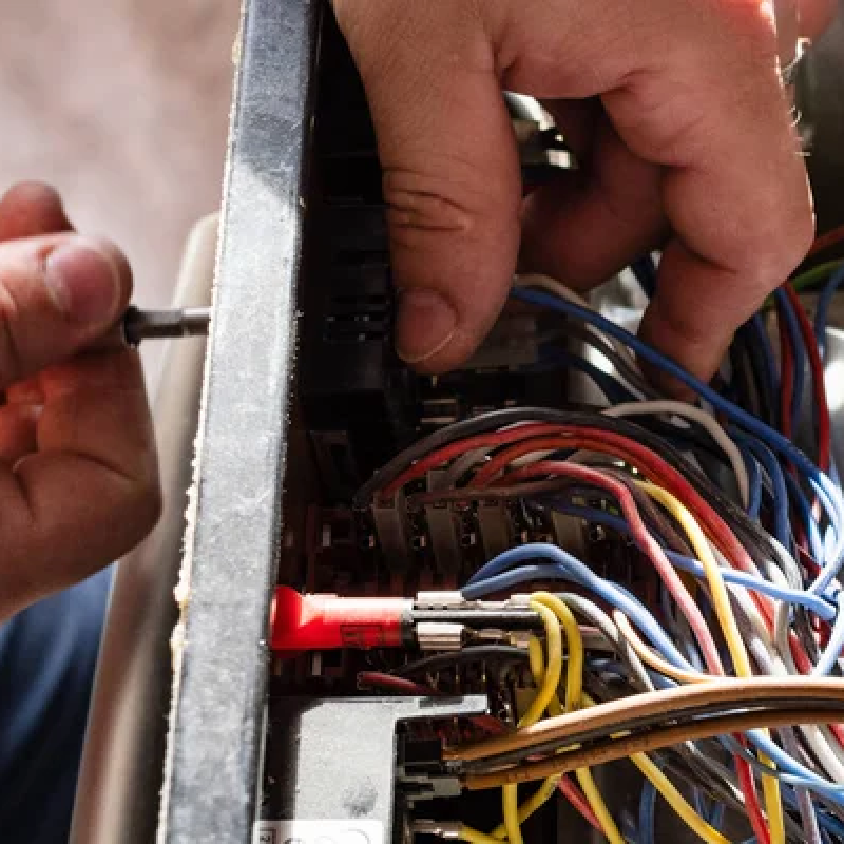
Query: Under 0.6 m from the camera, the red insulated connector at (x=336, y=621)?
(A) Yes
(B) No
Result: (A)
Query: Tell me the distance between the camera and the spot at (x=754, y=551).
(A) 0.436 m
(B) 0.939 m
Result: (A)
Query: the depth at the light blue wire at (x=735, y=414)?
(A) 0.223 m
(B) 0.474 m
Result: (B)
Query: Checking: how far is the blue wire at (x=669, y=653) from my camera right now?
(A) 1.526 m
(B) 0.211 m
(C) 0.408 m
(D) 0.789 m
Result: (C)
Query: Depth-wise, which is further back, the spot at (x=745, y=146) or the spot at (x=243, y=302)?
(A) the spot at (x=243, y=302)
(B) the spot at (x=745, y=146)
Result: (B)
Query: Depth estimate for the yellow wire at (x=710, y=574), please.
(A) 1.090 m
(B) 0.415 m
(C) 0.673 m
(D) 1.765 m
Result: (B)
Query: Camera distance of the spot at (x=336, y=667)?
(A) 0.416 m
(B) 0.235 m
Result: (A)
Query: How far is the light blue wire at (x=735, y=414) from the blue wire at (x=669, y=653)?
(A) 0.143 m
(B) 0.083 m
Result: (B)
